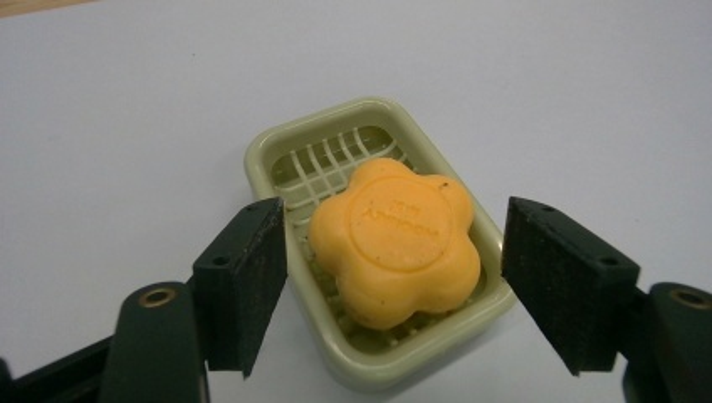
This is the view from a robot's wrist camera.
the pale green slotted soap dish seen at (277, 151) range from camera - 17.6 cm
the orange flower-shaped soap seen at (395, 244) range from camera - 12.5 cm
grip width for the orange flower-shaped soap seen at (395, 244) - 6.2 cm
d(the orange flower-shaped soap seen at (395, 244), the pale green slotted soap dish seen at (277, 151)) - 8.2 cm
